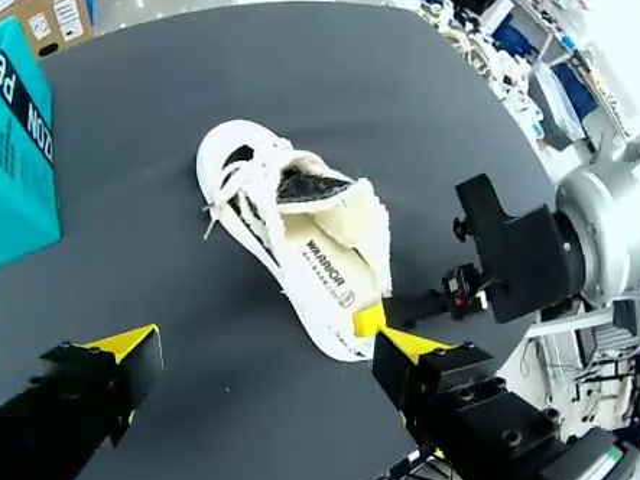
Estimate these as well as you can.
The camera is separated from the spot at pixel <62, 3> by 62.9 cm.
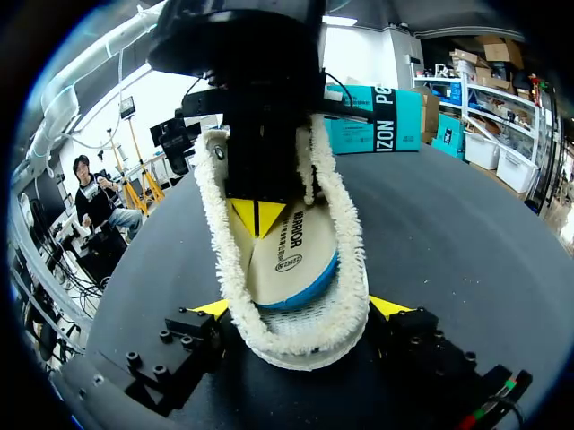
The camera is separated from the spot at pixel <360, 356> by 8.1 cm.
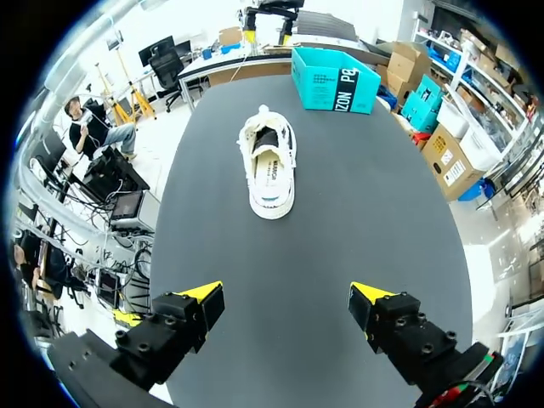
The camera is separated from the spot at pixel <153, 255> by 27.7 cm.
